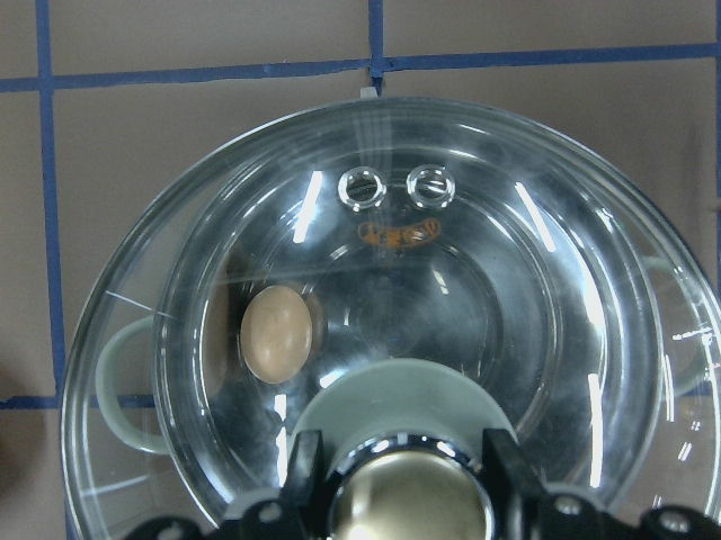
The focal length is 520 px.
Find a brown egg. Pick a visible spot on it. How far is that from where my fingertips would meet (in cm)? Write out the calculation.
Where the fingertips would meet: pixel (402, 462), depth: about 16.0 cm
Brown egg: pixel (276, 326), depth: about 27.8 cm
Forward = object depth - fingertip depth = 27.8 - 16.0 = 11.8 cm
Right of the fingertips: about -5.9 cm
Down from the fingertips: about -2.8 cm
Total distance = sqrt(forward^2 + right^2 + down^2) = sqrt(11.8^2 + (-5.9)^2 + (-2.8)^2) = 13.5 cm
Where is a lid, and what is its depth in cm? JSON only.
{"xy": [352, 236], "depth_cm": 27.3}
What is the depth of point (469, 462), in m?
0.132
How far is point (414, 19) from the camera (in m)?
0.365
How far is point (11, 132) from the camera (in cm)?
38.1
